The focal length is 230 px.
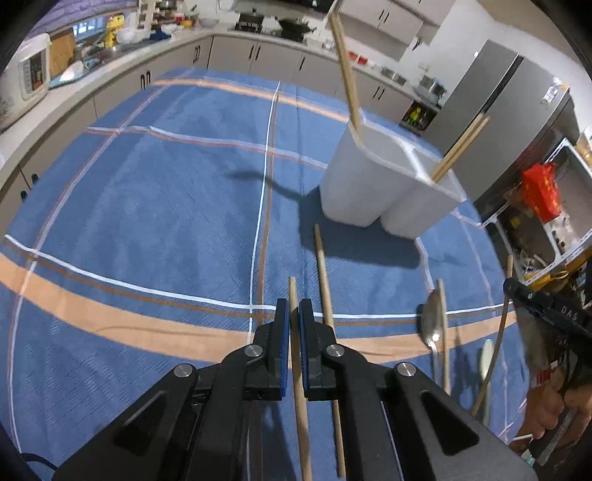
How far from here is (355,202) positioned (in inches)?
8.49

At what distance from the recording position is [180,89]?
0.313 metres

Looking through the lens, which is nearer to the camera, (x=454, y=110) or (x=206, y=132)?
(x=206, y=132)

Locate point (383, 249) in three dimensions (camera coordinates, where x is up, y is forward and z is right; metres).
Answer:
(-0.003, 0.250, 0.102)

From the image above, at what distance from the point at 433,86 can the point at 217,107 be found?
249.4cm

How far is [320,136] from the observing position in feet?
1.137

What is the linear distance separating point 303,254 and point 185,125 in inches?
9.52

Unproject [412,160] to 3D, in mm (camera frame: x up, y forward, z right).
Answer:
(89, 201, 122)

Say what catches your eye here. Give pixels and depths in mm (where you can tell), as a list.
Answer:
- cluttered shelf (536,229)
- white two-compartment utensil holder (373,174): 180 mm
- metal spoon (431,322): 202 mm
- wooden utensil handle (346,70): 161 mm
- wooden stick (296,355)
- blue plaid cloth (166,207): 186 mm

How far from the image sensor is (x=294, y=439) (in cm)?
12.2

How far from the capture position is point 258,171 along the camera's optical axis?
0.249 metres

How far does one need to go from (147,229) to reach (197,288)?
7.3 centimetres

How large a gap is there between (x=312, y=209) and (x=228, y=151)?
125 millimetres

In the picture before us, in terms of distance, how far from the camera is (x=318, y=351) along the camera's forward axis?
0.263ft

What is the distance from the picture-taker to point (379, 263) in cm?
23.5

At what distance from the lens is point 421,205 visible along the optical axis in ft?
0.709

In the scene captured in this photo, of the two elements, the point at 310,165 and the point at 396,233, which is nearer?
the point at 396,233

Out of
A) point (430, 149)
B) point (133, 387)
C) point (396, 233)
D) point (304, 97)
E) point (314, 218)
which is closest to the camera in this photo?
point (133, 387)
